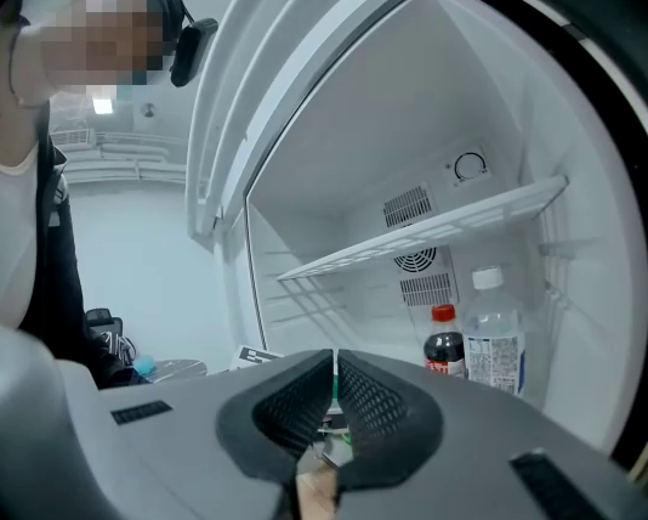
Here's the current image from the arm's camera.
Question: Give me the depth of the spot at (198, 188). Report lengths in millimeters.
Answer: 1382 millimeters

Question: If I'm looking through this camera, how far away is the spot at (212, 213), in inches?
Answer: 70.7 inches

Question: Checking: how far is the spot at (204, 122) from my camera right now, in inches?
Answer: 31.2 inches

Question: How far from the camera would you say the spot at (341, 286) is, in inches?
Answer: 15.7 inches

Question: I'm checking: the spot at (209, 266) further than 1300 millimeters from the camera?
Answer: yep

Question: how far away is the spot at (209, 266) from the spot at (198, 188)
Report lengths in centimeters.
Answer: 113.2 centimeters

